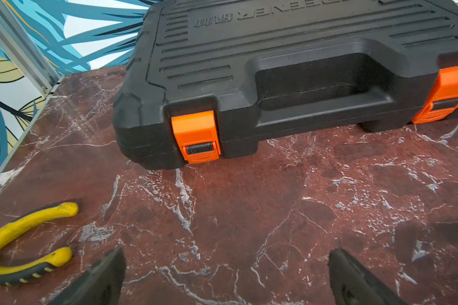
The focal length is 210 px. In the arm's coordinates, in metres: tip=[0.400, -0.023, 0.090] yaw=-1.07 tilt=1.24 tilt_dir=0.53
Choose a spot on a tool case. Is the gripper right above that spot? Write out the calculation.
Tool case: pixel (336, 47)
Going straight down, the gripper lands at: (235, 295)
Offset right in the picture ≈ 0.105 m
Offset up in the picture ≈ 0.164 m
Picture right, in the arm's axes = (cos(yaw), sin(yaw)) = (cos(-1.07), sin(-1.07)) = (0.480, -0.877)
Picture up, in the arm's axes = (-sin(yaw), cos(yaw)) = (0.877, 0.480)
Move = offset right · picture right + offset up · picture up = 0.105 · (0.480, -0.877) + 0.164 · (0.877, 0.480) = (0.194, -0.013) m
Target = tip + move = (0.400, -0.023) + (0.194, -0.013) = (0.594, -0.036) m
Distance to move = √(0.194² + (-0.013)²) = 0.194 m
Lined up (within 0.02 m)? 0.194 ≥ 0.02, so no
